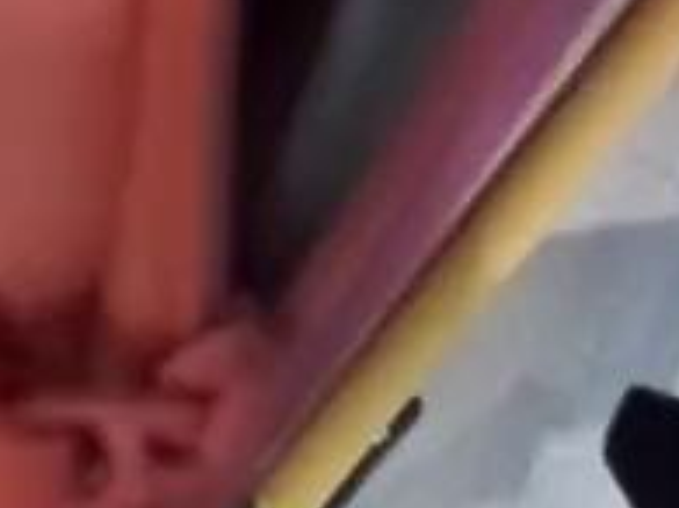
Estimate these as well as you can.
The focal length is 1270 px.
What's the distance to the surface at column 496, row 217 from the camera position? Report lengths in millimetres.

217 millimetres or so.

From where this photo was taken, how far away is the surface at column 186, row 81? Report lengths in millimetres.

85 millimetres or so.

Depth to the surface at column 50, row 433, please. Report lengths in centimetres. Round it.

It's 10 centimetres away.

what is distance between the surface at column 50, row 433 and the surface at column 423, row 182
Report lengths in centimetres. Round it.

Looks like 4 centimetres.

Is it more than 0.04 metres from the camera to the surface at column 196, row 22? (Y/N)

Y

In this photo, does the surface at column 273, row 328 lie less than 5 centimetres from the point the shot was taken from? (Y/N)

N

